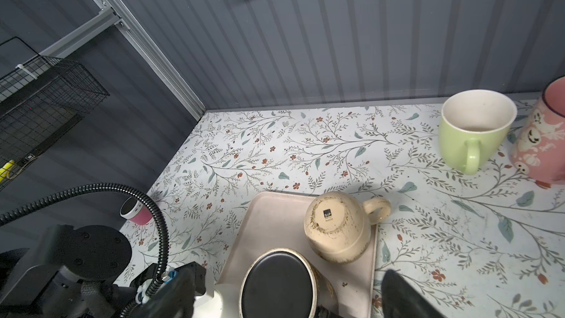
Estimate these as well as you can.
### How far off is the beige mug at pixel (338,222) from the hand's fingertips? [cm]
21.1 centimetres.

### How far must I translate sideways so my jaws align with the light green mug at pixel (477,112)? [cm]
Right 29.5 centimetres.

### How far to go forward till I'm level with the light green mug at pixel (477,112)? [cm]
27.3 centimetres.

